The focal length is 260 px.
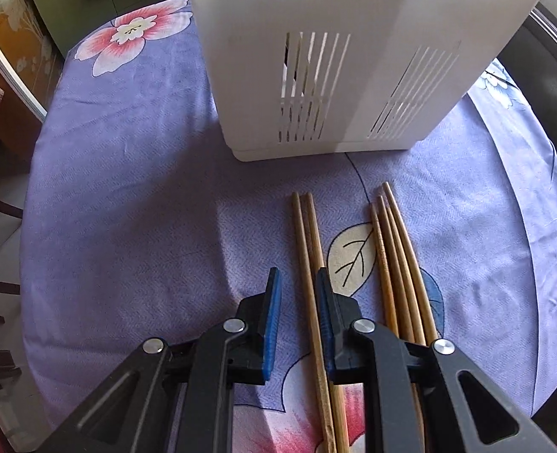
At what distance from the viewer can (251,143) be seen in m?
0.142

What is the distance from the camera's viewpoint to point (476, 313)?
13.8 centimetres

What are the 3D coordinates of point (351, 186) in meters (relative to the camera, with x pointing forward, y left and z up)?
(0.160, -0.046, 0.025)

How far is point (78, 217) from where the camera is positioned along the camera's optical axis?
151 millimetres

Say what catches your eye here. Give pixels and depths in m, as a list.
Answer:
- purple flowered tablecloth (130, 197): 0.155 m
- white slotted utensil holder (342, 40): 0.074 m

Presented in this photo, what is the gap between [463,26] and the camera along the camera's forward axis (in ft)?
0.192

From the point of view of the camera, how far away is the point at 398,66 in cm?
8.7

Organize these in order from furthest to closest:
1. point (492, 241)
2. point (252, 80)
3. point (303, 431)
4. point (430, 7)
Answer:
point (492, 241)
point (303, 431)
point (252, 80)
point (430, 7)

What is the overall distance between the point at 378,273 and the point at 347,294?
0.076 ft

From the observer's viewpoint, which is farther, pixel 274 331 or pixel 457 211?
pixel 457 211

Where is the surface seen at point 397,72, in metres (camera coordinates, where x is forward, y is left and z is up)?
(0.090, -0.051, 0.067)

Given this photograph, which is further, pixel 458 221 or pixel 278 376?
pixel 458 221

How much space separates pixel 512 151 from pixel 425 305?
0.652ft

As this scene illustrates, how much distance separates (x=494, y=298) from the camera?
0.141m

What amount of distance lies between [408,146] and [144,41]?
286 mm

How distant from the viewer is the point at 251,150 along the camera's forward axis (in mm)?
149

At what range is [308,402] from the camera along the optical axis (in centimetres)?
12.5

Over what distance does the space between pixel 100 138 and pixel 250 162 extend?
0.132m
